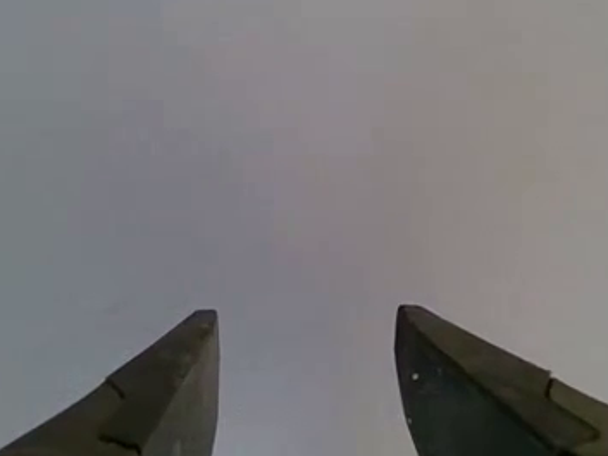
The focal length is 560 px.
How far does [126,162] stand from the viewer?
0.466ft

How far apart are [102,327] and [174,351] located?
0.226ft

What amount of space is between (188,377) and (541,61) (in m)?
0.14

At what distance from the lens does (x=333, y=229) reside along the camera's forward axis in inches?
6.01

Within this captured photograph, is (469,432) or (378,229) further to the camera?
(378,229)

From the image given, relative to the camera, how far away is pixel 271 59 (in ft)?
0.49

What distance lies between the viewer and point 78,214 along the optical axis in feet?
0.46

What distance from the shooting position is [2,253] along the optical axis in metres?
0.14

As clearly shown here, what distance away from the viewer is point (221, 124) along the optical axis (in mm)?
146

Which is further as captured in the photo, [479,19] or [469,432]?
[479,19]

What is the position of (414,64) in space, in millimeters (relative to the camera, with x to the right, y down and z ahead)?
(29, -44, 155)

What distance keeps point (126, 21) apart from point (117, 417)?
112 mm

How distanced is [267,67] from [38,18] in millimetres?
60

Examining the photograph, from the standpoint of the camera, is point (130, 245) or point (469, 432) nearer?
point (469, 432)

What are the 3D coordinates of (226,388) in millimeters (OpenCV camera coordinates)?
(-21, 43, 149)

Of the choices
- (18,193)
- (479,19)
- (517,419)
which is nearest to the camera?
(517,419)

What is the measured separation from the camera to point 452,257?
159 millimetres

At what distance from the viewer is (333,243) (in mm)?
153

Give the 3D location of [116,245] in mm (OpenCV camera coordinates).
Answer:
(-49, 5, 142)

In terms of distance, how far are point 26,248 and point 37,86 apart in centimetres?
4.2

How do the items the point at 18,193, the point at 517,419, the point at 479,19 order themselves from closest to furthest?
the point at 517,419
the point at 18,193
the point at 479,19

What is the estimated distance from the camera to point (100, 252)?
0.464 ft
